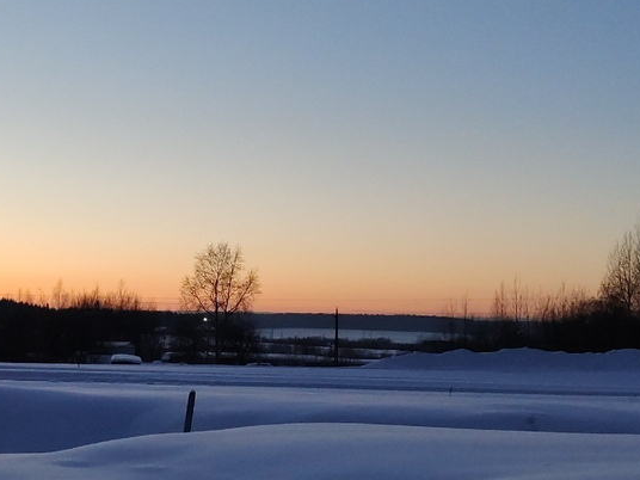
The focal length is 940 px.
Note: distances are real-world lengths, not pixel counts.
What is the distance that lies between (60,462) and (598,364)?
27.0m

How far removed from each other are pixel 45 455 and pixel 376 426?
3483 mm

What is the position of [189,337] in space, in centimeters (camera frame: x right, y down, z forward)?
(-708, 529, 5006)

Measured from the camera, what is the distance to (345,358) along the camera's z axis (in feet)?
159

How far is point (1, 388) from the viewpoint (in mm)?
17266

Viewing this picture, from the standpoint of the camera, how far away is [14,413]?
1619 centimetres

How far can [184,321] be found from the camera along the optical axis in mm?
50893

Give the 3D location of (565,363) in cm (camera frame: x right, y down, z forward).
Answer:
(810, 421, 3253)

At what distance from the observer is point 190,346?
46.8 meters

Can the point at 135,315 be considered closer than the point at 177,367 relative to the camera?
No

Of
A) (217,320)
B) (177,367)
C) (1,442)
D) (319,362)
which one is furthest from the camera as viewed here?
(217,320)

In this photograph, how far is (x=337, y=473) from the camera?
729 cm

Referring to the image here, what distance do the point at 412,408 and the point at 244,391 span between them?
5073mm

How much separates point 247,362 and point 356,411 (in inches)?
1063

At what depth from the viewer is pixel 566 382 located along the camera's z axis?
27.1 meters

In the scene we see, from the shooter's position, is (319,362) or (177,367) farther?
(319,362)

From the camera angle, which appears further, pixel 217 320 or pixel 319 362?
pixel 217 320

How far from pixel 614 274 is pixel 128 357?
28843mm

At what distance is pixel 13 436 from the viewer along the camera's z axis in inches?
609

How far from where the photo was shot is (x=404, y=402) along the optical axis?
18.4 m

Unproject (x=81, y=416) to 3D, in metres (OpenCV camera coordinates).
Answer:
(-4.28, 3.18, 16.36)

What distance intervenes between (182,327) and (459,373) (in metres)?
23.4

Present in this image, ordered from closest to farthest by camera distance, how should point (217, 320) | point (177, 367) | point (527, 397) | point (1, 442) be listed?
point (1, 442) < point (527, 397) < point (177, 367) < point (217, 320)
